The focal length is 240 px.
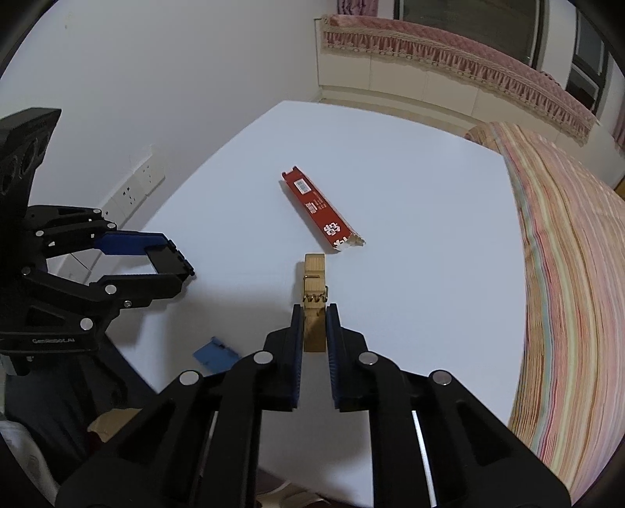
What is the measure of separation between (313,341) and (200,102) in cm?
79.0

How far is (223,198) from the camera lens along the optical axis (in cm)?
20.9

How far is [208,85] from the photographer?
58.3cm

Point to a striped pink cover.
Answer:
[566, 254]

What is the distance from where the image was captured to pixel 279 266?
6.52 inches

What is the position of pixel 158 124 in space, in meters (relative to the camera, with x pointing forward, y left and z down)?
(0.486, 0.416, -0.349)

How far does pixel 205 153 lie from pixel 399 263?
77.4 cm

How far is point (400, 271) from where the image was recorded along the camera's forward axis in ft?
0.514

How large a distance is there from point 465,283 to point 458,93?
1.525 metres

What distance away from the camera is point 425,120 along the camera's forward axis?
1242mm

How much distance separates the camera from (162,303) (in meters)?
0.154

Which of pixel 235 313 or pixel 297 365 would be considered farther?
pixel 235 313

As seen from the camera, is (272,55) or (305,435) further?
(272,55)

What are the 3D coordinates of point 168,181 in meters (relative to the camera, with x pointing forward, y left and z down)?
(0.599, 0.425, -0.213)

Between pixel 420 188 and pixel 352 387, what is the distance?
187 mm

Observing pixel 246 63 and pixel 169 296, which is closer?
pixel 169 296

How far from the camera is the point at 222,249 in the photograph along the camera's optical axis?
0.582 ft

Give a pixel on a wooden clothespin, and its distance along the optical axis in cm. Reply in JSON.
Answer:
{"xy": [314, 285], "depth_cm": 13.3}

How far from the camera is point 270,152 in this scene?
0.800 feet
